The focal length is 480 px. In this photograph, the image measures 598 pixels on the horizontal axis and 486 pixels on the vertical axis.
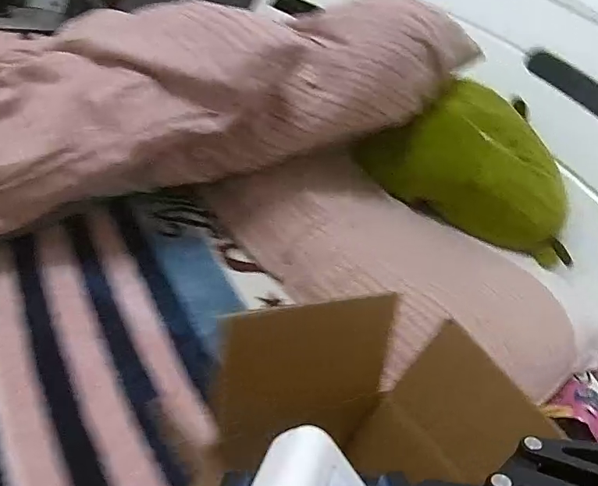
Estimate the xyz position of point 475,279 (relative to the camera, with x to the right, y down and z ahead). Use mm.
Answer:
(205, 37, 531)

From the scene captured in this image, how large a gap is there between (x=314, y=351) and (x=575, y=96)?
0.71 m

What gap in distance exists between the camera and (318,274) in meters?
0.51

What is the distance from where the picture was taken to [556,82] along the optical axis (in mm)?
713

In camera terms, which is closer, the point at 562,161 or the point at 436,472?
the point at 436,472

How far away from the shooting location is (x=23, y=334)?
0.35m

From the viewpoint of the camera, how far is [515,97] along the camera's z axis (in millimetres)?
766

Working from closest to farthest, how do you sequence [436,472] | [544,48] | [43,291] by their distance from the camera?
[436,472]
[43,291]
[544,48]

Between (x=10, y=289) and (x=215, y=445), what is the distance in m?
0.29

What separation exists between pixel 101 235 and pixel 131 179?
70 millimetres

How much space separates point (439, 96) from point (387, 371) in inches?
16.90

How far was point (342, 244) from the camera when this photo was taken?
533 mm

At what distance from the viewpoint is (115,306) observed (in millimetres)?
421

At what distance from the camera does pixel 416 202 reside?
2.278 feet

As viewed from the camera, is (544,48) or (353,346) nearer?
(353,346)

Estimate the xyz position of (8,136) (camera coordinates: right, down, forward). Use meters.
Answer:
(-0.259, -0.113, 0.372)

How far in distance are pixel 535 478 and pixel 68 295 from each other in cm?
41.0

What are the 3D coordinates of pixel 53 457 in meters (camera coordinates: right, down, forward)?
(-0.172, 0.137, 0.273)

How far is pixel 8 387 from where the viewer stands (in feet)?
0.99

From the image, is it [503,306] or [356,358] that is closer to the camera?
[356,358]

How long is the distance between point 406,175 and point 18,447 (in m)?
0.58

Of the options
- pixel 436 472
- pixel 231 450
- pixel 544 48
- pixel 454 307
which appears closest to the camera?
pixel 231 450

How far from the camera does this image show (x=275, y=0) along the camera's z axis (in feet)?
4.17
